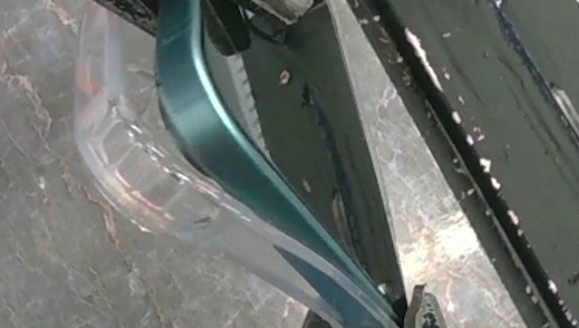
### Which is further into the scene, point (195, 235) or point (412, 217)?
Point (412, 217)

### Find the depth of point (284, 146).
Roughly 10.4 cm

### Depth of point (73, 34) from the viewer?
Roughly 38.6 cm

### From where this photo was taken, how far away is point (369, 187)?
Roughly 11.6 cm

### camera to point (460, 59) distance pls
Roughly 38.6 cm

